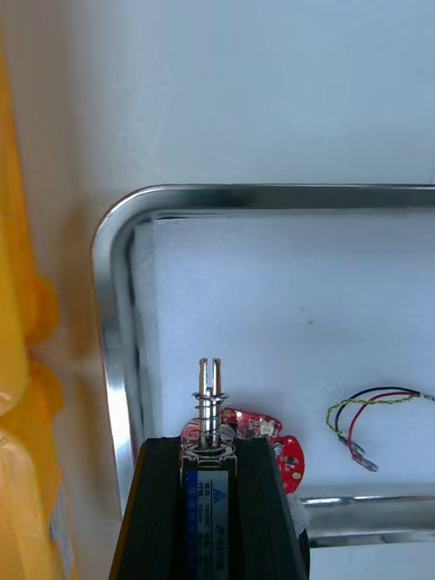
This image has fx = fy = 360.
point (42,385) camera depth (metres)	0.211
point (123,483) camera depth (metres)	0.230
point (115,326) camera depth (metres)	0.193
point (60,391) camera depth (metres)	0.231
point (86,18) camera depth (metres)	0.170
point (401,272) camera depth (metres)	0.220
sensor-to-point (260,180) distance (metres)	0.200
